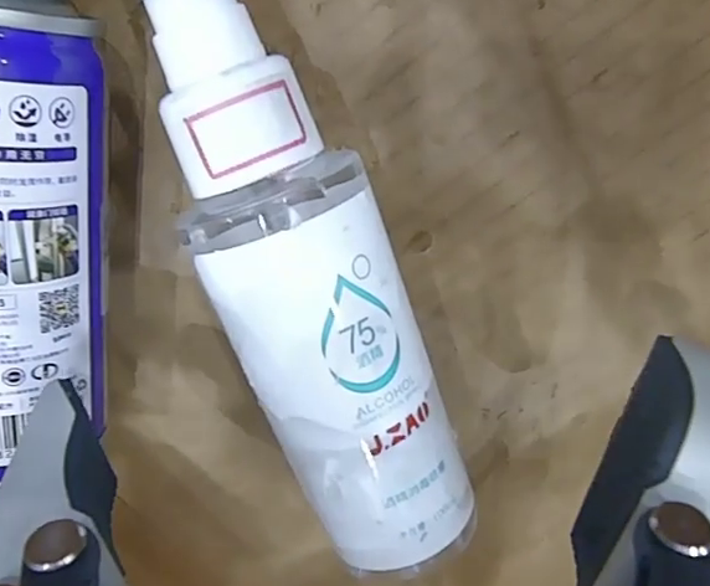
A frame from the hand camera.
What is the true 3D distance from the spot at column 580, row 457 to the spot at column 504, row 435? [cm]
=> roughly 2.3 centimetres
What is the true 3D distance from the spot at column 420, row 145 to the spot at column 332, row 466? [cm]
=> roughly 7.2 centimetres
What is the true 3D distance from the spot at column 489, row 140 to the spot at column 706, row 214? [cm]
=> roughly 5.5 centimetres
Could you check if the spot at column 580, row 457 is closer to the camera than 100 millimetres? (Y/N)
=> N
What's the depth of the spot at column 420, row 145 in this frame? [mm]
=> roughly 137 millimetres
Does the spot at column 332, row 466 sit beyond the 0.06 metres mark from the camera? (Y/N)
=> Y
